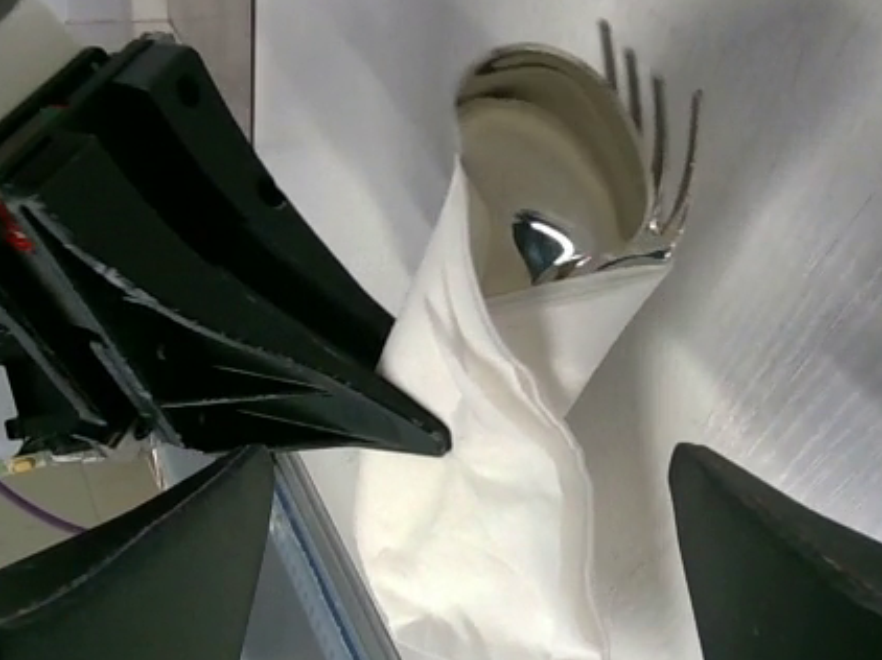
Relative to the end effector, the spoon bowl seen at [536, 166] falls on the right.
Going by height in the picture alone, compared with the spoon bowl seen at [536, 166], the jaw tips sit lower.
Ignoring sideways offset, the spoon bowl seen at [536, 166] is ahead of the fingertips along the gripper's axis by 7.0 centimeters.
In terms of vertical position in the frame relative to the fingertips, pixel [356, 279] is further up.
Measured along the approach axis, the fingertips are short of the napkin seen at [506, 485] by 3.2 centimeters.
